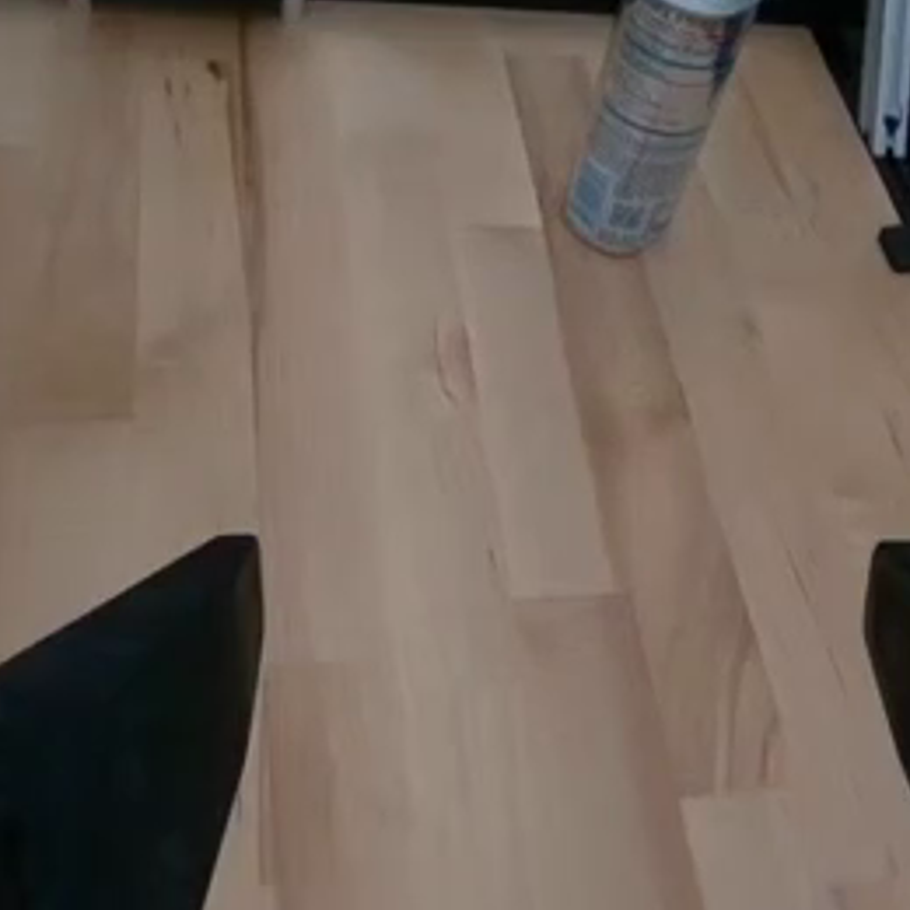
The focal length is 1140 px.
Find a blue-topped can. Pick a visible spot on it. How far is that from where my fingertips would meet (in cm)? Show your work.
Where the fingertips would meet: pixel (595, 604), depth ≈ 11.0 cm
Blue-topped can: pixel (666, 89), depth ≈ 46.3 cm
Ahead = object depth - fingertip depth = 46.3 - 11.0 = 35.3 cm
Right of the fingertips ≈ 6.2 cm
Down from the fingertips ≈ -14.9 cm
Total distance = √(ahead² + right² + down²) = √(35.3² + 6.2² + (-14.9)²) = 38.8 cm
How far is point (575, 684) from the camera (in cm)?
41.1
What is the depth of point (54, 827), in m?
0.064
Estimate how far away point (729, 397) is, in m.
0.503
